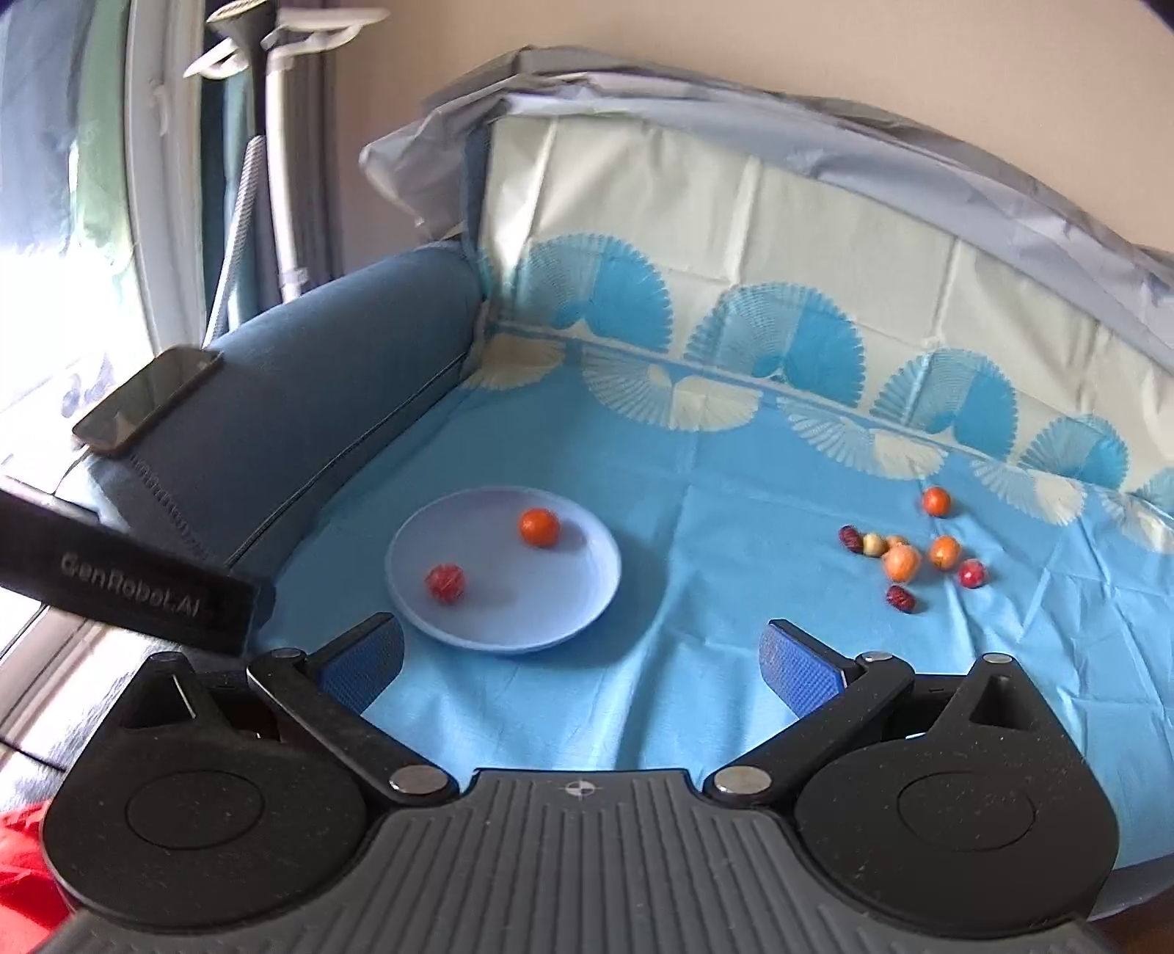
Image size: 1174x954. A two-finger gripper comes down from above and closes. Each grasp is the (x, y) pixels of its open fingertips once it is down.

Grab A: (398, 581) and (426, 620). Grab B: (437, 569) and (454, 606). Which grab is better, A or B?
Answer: B

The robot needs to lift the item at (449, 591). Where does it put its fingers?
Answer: [[440, 617], [450, 561]]

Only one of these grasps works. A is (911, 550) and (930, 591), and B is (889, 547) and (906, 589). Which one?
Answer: B

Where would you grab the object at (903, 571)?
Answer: [[867, 553], [930, 583]]

